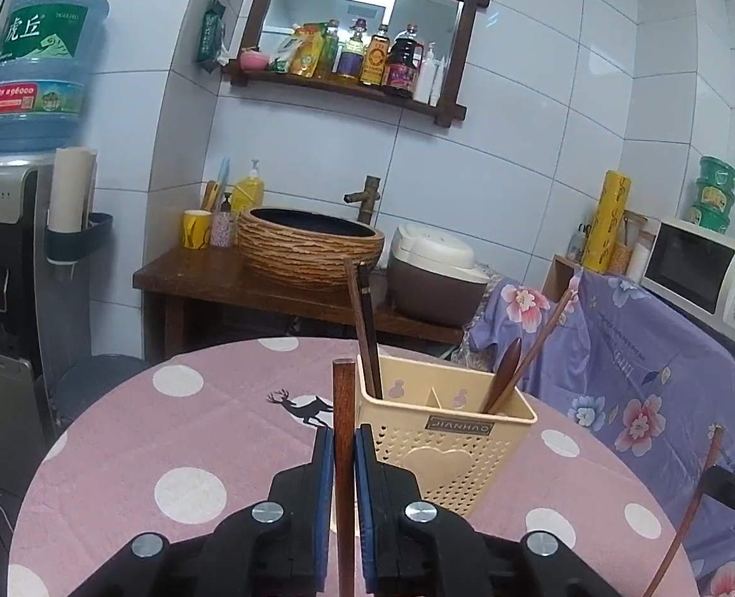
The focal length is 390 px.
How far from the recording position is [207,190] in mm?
1123

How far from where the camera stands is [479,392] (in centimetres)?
33.5

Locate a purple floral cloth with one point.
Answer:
(660, 382)

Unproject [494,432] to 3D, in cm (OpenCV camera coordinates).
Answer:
(9.8, 9.8, 27.1)

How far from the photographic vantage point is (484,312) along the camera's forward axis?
954mm

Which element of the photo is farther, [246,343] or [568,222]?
[568,222]

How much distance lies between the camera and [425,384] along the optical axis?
32.9 cm

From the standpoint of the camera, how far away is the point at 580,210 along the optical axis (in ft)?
4.35

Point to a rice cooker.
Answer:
[432, 279]

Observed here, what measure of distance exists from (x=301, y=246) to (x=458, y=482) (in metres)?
0.65

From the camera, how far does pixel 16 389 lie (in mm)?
596

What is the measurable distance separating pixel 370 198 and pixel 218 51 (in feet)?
2.07

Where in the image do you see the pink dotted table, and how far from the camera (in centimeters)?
[190,418], 39.9 centimeters

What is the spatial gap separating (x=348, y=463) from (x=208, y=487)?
28.5 centimetres

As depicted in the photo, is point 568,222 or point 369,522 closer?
point 369,522

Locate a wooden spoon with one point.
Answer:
(510, 365)

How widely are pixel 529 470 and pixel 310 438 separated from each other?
292 millimetres

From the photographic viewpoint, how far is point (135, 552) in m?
0.05

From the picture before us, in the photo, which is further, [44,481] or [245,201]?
[245,201]

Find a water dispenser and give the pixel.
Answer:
[1, 293]

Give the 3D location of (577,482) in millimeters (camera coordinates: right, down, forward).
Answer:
(294, 243, 438)

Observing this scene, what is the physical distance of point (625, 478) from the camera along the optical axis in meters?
0.46

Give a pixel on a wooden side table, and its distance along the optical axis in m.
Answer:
[215, 279], 0.851 m
